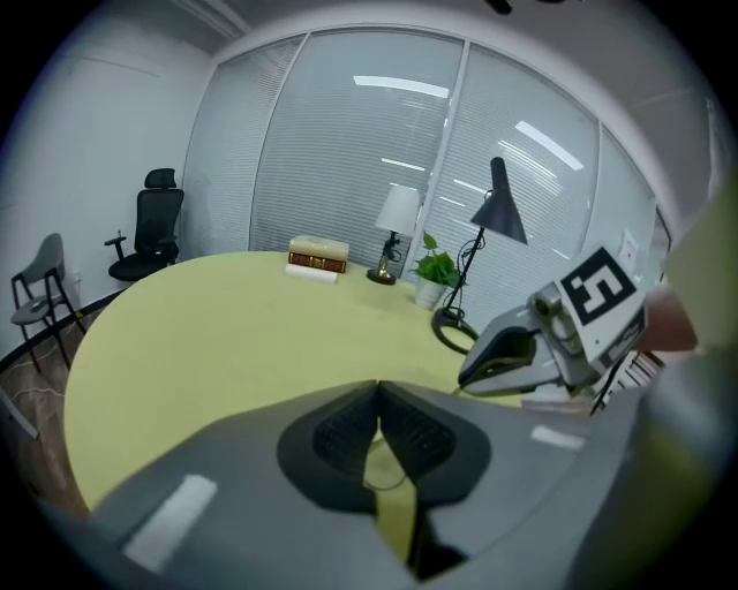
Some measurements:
How much distance separates the camera from the book at [318, 254]?
24.8 in

From this vantage point, how far off is point [266, 280]?
17.8 in

How far away does point [451, 227] sit from the point where this was shot?
32.9 in

Quick check: how far is the book at [318, 254] from point [352, 176]?
21.1 in

What's the depth of point [302, 172] in this frame?
33.9 in

Going by depth from the camera, is point [352, 176] the nearer one relative to point [246, 309]?
no

